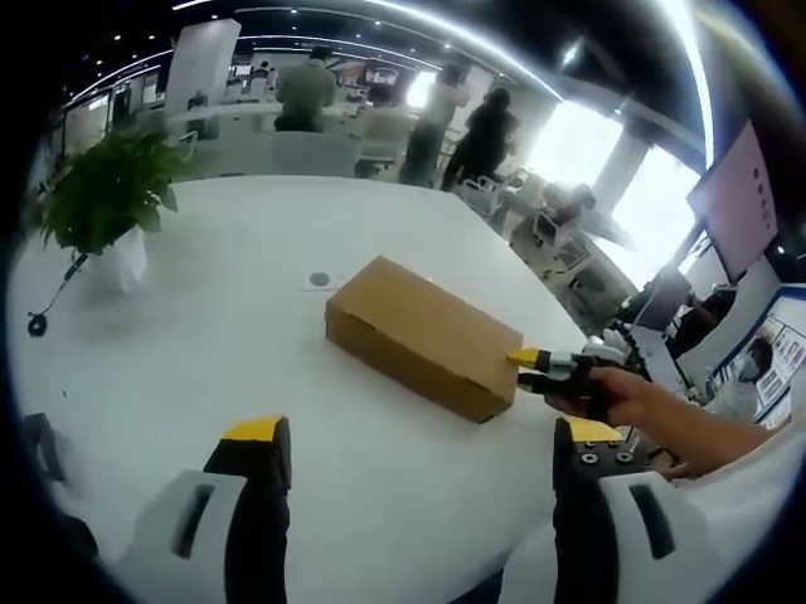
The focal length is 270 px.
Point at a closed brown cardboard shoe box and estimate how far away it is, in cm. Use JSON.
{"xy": [422, 334], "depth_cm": 37.7}
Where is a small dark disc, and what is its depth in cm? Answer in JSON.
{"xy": [319, 279], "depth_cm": 50.8}
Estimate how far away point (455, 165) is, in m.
2.898
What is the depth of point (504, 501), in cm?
30.9
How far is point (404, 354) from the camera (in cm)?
36.5
